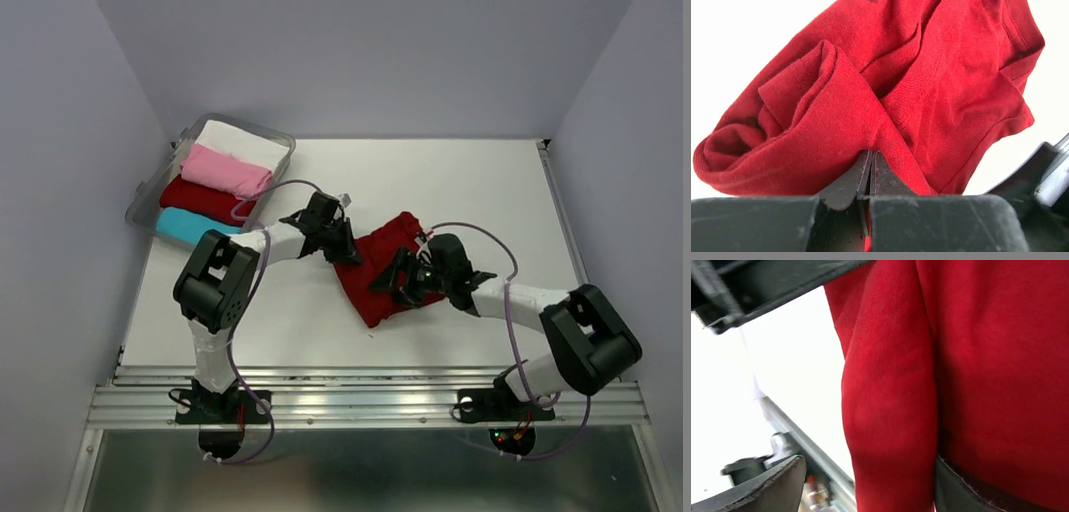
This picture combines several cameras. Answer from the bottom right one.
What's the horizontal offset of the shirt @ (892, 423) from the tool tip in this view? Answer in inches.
0.5 in right.
